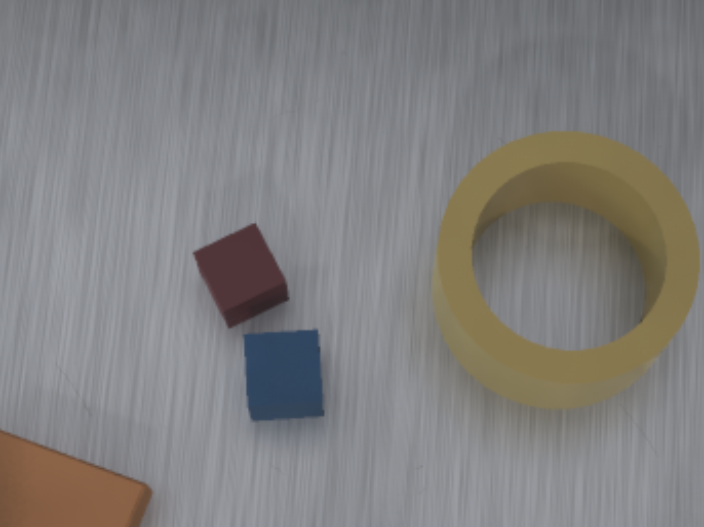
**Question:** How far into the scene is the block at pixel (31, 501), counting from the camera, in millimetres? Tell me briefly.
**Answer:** In this image, the depth of the block at pixel (31, 501) is roughly 626 millimetres.

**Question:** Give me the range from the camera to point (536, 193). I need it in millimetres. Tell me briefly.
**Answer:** The estimated depth of point (536, 193) from the camera is 672 millimetres.

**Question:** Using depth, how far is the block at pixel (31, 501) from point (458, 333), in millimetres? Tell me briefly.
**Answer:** As the crow flies, the block at pixel (31, 501) to point (458, 333) is 174 millimetres.

